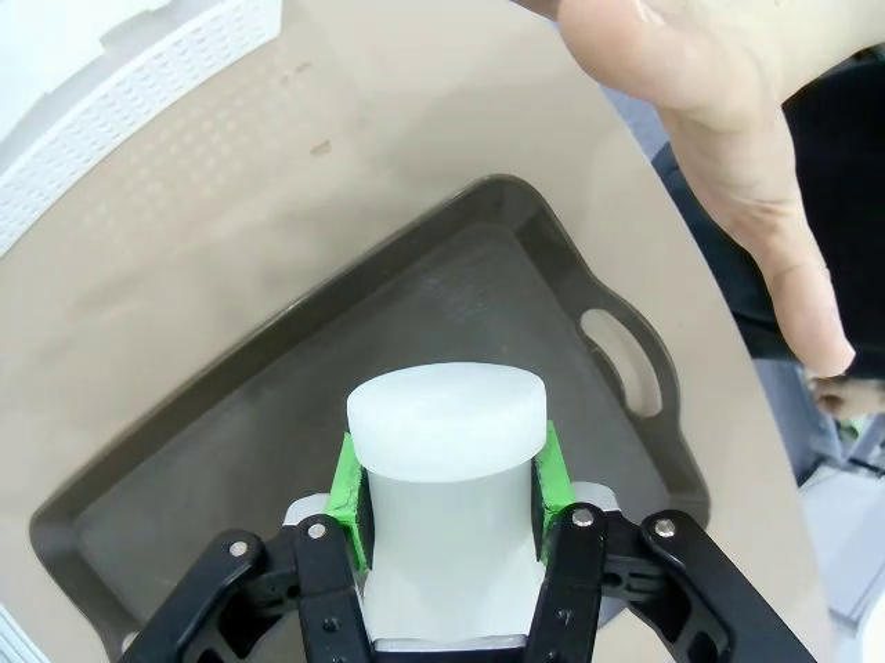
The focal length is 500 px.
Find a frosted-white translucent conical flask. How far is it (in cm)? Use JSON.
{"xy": [450, 435], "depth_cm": 11.0}
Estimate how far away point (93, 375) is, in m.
0.254
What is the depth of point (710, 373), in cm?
33.1
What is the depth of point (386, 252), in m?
0.261
